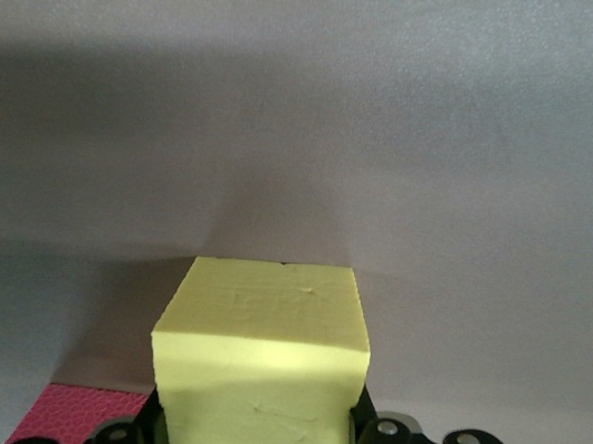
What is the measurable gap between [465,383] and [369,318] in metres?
0.057

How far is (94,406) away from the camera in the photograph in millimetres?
185

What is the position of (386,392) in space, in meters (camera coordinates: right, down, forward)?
(0.041, 0.077, 0.195)

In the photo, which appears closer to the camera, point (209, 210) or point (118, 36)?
point (118, 36)

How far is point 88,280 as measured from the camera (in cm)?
17.5

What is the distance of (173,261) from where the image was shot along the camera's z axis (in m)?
0.172

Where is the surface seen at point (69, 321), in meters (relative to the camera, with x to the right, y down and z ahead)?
(-0.097, 0.043, 0.182)

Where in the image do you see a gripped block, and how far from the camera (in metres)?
(261, 351), 0.116 metres

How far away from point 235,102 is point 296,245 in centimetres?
5.8

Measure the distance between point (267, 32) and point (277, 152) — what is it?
0.130 feet

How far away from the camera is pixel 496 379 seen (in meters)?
0.192

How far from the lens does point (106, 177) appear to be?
0.525ft

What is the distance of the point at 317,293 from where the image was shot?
146 millimetres

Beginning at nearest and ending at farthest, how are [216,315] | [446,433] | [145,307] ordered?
[216,315] < [145,307] < [446,433]

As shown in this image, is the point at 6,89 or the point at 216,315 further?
the point at 6,89

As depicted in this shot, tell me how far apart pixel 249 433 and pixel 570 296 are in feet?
0.461

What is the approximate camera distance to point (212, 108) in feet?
0.497

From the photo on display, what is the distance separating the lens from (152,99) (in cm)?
15.0
